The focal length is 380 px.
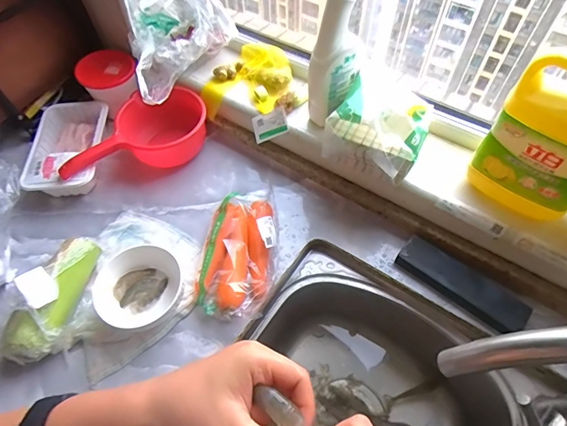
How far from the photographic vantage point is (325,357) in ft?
2.43

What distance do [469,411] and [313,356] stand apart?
11.21 inches

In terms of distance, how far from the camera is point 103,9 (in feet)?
2.92

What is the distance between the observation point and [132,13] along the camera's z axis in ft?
2.30

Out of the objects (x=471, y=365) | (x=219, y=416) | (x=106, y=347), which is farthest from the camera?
(x=106, y=347)

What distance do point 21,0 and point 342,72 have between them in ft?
1.94

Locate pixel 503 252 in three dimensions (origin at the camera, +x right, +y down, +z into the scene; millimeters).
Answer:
(332, 59, 568)

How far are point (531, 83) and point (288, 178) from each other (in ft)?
1.38

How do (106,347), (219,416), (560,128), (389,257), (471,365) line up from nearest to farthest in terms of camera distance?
1. (219,416)
2. (471,365)
3. (560,128)
4. (106,347)
5. (389,257)

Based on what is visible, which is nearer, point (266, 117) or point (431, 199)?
point (431, 199)

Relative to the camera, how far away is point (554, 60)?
0.43 m

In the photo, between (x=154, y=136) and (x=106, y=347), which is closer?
(x=106, y=347)

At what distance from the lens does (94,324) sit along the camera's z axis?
0.57 meters

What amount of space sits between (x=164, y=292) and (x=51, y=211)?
0.989ft

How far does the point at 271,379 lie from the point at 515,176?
451 mm

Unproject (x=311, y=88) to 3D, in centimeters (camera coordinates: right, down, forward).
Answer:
(4.8, -20.9, 63.3)

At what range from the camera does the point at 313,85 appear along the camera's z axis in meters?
0.63

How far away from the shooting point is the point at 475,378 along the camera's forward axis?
66.2cm

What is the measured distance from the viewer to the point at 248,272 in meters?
0.60

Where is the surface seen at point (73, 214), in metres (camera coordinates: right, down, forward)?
(-0.397, 0.003, 0.713)

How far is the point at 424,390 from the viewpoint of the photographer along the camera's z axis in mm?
686

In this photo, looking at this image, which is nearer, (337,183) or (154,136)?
(337,183)

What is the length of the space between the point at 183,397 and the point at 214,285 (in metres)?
0.35
